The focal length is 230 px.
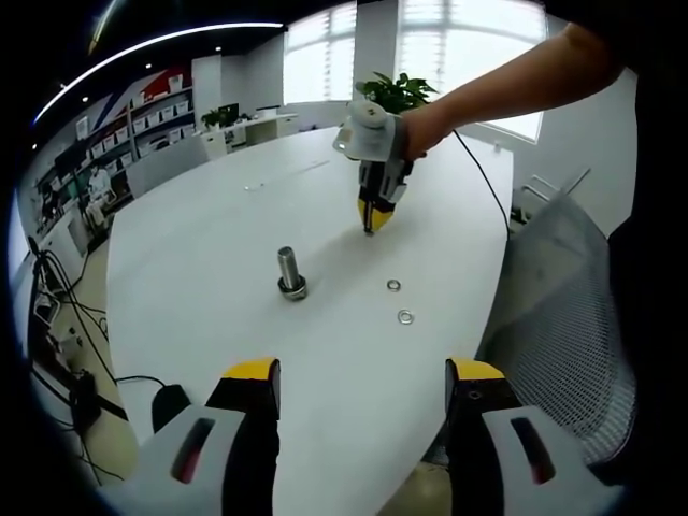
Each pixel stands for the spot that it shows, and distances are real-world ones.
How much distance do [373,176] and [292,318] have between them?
9.36 inches

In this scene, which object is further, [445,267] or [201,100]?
[201,100]

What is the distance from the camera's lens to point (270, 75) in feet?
9.66

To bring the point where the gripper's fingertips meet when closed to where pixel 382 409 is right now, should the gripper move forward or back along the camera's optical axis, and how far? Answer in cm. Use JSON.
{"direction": "forward", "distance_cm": 6.5}

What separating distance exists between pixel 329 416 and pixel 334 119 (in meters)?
3.85

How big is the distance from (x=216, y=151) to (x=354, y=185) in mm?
2042

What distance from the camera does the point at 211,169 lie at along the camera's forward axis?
726 millimetres

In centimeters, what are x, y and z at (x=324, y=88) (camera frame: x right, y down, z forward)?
(-52.4, -282.6, 287.1)

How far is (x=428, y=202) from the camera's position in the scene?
50.2 centimetres

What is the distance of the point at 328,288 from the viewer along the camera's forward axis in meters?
0.29

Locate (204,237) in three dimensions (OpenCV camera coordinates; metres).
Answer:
(-0.299, -0.051, 0.375)

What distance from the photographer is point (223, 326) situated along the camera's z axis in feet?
0.78

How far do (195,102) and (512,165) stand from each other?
476.4 cm

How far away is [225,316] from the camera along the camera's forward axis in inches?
9.72

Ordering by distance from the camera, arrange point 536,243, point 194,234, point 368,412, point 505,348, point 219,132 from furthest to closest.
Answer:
point 219,132, point 194,234, point 536,243, point 505,348, point 368,412

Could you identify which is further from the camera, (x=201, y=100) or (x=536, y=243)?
(x=201, y=100)

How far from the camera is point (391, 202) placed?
1.044 ft

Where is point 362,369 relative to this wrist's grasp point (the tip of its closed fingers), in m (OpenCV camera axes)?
(0.003, 0.048, 0.097)

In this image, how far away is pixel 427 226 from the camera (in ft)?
1.37

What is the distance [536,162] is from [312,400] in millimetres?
2813

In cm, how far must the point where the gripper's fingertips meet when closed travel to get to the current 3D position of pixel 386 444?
11.1

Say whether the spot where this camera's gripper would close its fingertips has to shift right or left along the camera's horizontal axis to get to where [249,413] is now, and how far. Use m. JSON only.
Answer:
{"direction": "left", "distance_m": 0.041}

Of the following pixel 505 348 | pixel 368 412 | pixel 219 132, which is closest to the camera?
pixel 368 412

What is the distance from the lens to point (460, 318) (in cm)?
26.1

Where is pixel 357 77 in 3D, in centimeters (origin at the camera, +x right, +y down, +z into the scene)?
(1.4, -266.8, 248.4)

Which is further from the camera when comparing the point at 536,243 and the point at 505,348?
the point at 536,243

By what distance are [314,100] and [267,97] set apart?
1.11 m
